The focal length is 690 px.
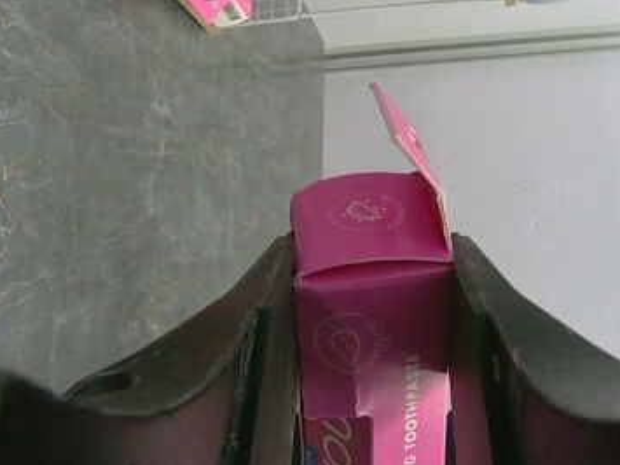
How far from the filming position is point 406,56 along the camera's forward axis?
991mm

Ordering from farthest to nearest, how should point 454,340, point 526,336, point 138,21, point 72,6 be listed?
point 138,21 > point 72,6 > point 454,340 > point 526,336

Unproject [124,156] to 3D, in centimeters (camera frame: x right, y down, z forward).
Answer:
(-11.5, -4.9, 44.2)

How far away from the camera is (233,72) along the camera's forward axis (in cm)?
62.8

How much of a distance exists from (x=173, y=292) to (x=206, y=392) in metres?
0.44

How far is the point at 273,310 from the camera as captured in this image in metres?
0.10

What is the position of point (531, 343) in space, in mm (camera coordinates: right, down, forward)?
(28, 14, 87)

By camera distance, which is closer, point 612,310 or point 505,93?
point 612,310

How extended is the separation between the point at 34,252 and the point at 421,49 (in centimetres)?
74.9

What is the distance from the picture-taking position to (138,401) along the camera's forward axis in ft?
0.23

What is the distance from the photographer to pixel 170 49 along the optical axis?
0.51m

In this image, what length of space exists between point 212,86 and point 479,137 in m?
0.49

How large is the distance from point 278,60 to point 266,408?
2.306 feet

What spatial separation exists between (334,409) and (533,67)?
917 millimetres

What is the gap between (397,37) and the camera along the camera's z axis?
38.48 inches

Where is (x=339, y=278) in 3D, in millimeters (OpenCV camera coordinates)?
(6, 8, 124)

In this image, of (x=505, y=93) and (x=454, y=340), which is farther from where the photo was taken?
(x=505, y=93)

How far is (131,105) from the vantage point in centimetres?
45.0

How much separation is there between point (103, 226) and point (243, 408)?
13.85 inches

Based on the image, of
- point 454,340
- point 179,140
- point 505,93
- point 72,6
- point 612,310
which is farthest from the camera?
point 505,93

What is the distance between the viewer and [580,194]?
0.90 metres

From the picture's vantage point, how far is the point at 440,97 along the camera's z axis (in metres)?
0.98
